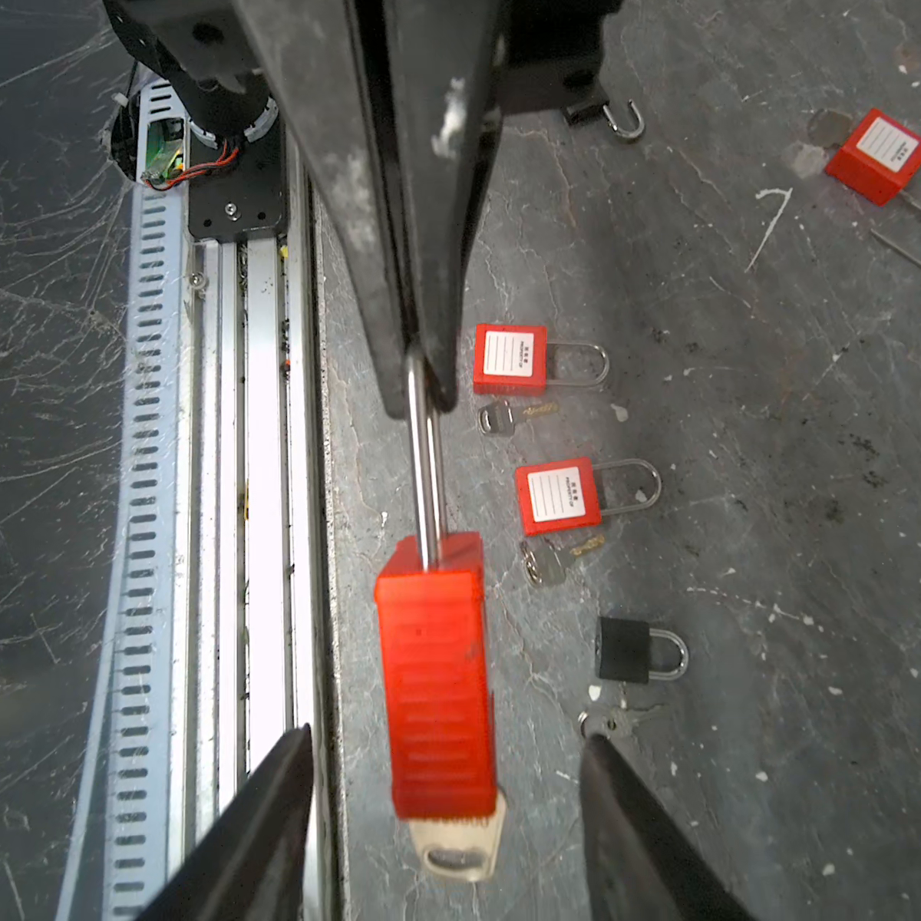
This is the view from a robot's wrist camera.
If the photo were a map with north at the top, would the metal rail at (252, 400) be south of the small black padlock at (625, 650)?
[A] no
[B] yes
[A] no
From the camera's view, does putting your hand on the right side of the metal rail at (252, 400) and pushing move the metal rail at (252, 400) toward the small black padlock at (625, 650)?
[A] no
[B] yes
[A] no
If you tore the picture into two strips with a vertical tear separating the metal rail at (252, 400) from the small black padlock at (625, 650), which strip would the metal rail at (252, 400) be on, the left or right strip?
[A] right
[B] left
[B] left
